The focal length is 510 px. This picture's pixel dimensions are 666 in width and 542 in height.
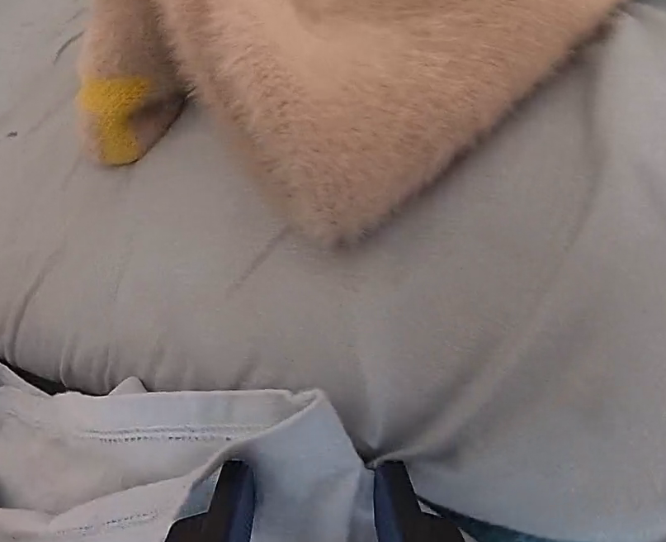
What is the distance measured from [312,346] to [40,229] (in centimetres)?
16.0

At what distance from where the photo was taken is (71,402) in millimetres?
160

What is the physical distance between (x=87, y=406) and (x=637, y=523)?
0.168 meters

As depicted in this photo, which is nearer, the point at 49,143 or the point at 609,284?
the point at 609,284

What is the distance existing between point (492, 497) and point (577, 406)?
31 mm

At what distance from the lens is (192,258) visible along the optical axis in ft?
0.524

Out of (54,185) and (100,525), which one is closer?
(100,525)

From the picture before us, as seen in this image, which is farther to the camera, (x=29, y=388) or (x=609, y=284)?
(x=29, y=388)

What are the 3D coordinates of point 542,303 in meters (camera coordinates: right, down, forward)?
(0.046, 0.006, 0.105)

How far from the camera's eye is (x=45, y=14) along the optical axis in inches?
17.93

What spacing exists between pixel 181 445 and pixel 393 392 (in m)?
0.065

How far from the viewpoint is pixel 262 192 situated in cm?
15.2

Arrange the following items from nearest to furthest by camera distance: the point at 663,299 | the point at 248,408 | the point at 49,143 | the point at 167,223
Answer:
1. the point at 663,299
2. the point at 248,408
3. the point at 167,223
4. the point at 49,143

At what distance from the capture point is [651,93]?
0.362 feet

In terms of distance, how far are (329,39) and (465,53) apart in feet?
0.116

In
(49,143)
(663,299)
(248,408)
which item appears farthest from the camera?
(49,143)

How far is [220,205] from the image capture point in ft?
0.534

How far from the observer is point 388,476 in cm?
10.7

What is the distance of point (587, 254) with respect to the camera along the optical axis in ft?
0.336

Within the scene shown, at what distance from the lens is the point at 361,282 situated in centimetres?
12.9

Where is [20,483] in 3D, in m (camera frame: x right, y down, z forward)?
(-0.131, 0.084, 0.169)

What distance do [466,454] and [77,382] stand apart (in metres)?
0.146

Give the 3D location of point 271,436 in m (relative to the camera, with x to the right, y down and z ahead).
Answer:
(-0.014, 0.039, 0.114)
